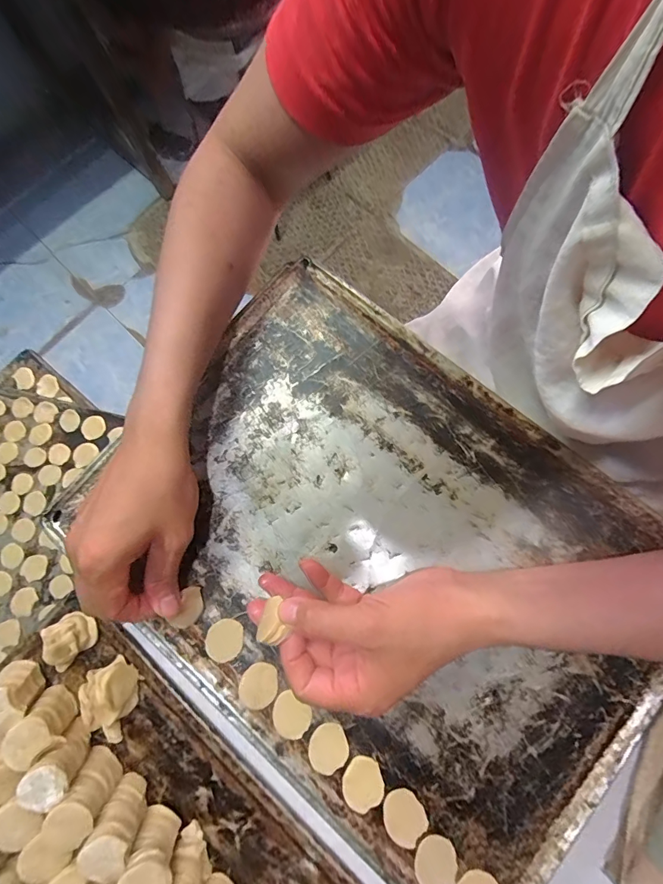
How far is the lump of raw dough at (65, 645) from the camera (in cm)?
32.9
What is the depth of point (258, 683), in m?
0.316
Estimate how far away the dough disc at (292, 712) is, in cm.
31.2
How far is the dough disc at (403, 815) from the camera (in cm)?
29.7
